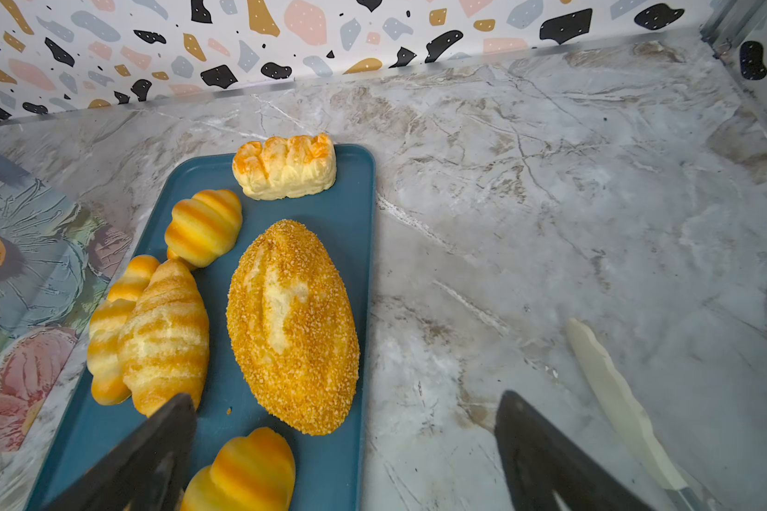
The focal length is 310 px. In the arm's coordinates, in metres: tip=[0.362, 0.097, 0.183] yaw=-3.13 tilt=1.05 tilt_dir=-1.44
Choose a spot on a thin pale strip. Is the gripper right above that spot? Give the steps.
Thin pale strip: pixel (615, 397)
Going straight down, the gripper lands at: (394, 432)
Offset right in the picture ≈ 0.140 m
Offset up in the picture ≈ 0.016 m
Picture right, in the arm's axes = (cos(yaw), sin(yaw)) = (cos(-3.13), sin(-3.13)) = (-1.000, -0.012)
Picture up, in the arm's axes = (-sin(yaw), cos(yaw)) = (0.012, -1.000)
Move = offset right * picture right + offset up * picture up = 0.140 * (-1.000, -0.012) + 0.016 * (0.012, -1.000) = (-0.140, -0.018) m
New position = tip + move = (0.362, 0.097) + (-0.140, -0.018) = (0.222, 0.079) m
Length of the move = sqrt((-0.140)^2 + (-0.018)^2) = 0.141 m
Lined up (within 0.02 m)? 0.141 >= 0.02, so no
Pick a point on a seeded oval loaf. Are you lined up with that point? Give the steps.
Seeded oval loaf: pixel (292, 325)
Going straight down, the gripper lands at: (394, 432)
Offset right in the picture ≈ -0.063 m
Offset up in the picture ≈ 0.059 m
Picture right, in the arm's axes = (cos(yaw), sin(yaw)) = (cos(-3.13), sin(-3.13)) = (-1.000, -0.012)
Picture up, in the arm's axes = (-sin(yaw), cos(yaw)) = (0.012, -1.000)
Move = offset right * picture right + offset up * picture up = -0.063 * (-1.000, -0.012) + 0.059 * (0.012, -1.000) = (0.064, -0.058) m
New position = tip + move = (0.362, 0.097) + (0.064, -0.058) = (0.426, 0.039) m
Length of the move = sqrt(0.064^2 + (-0.058)^2) = 0.086 m
Lined up (within 0.02 m)? 0.086 >= 0.02, so no
